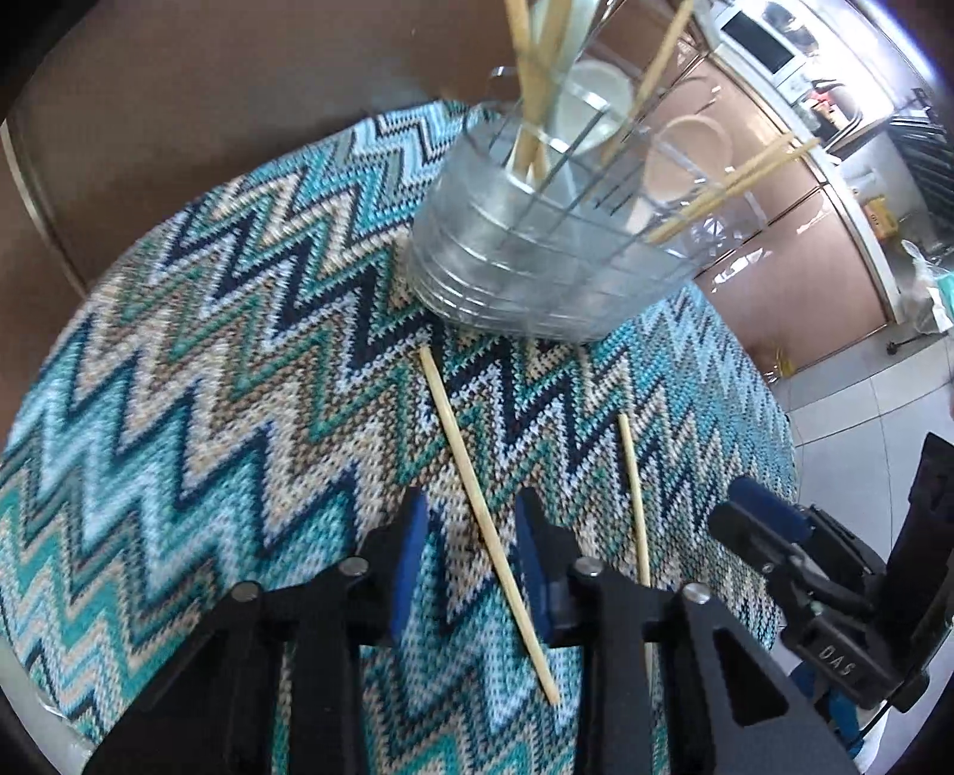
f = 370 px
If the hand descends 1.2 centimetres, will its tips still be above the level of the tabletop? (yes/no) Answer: yes
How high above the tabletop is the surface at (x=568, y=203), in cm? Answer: 9.3
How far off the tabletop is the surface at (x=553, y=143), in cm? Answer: 10.8
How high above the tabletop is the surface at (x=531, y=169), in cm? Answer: 9.6
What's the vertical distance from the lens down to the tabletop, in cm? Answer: 15.1
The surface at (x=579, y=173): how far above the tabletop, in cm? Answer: 10.4
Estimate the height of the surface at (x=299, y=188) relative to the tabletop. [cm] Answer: 0.0
